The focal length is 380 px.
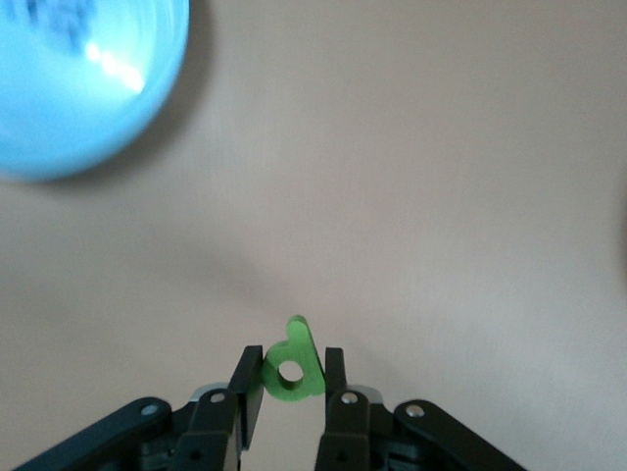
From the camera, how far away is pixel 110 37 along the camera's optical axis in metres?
0.240

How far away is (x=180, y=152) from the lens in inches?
9.72

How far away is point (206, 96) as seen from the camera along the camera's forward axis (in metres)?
0.246

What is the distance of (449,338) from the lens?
0.248 metres

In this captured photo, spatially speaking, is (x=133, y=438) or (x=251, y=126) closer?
(x=133, y=438)

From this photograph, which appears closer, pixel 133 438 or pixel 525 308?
pixel 133 438

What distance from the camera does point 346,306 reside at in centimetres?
24.8

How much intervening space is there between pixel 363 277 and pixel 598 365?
6.53 inches

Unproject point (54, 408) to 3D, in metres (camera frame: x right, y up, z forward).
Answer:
(-0.173, -0.111, 0.248)

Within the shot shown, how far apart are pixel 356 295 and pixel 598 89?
0.209 meters

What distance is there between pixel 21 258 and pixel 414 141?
270 millimetres

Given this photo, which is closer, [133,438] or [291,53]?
[133,438]

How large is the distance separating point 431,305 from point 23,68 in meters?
0.305

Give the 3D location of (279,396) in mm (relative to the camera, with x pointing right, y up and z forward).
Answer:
(-15, -63, 153)

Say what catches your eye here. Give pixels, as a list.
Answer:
- small green letter (294,367)

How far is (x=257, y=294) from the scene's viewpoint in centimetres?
24.8

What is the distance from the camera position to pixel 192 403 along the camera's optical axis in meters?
0.124

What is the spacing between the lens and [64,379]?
0.814ft
